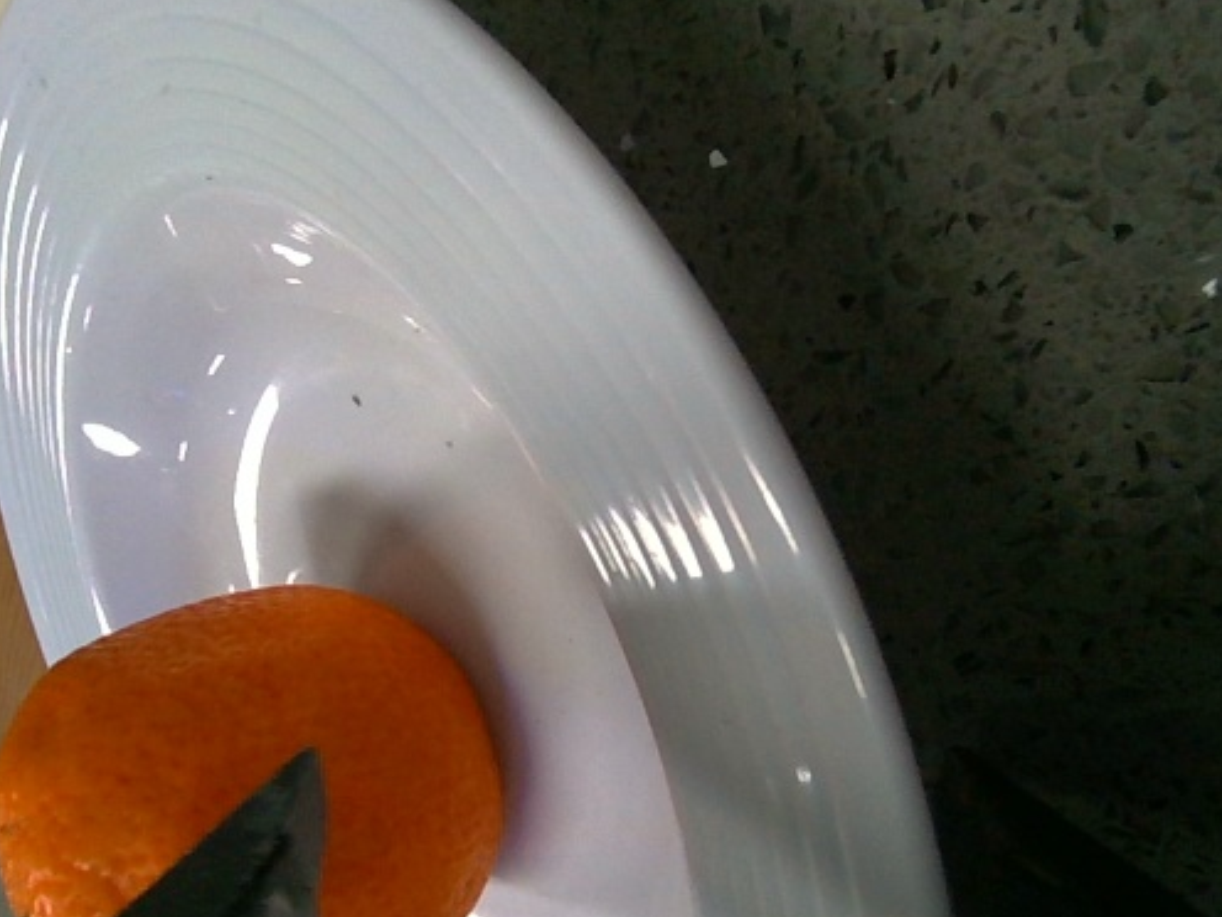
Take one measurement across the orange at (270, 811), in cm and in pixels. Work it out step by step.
True size ≈ 7.1 cm
Edges: (20, 708), (478, 897)
Apparent size = √((478 - 20)² + (897 - 708)²) = 495 px
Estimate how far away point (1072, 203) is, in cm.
7.7
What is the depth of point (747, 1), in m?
0.092
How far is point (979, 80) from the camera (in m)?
0.080
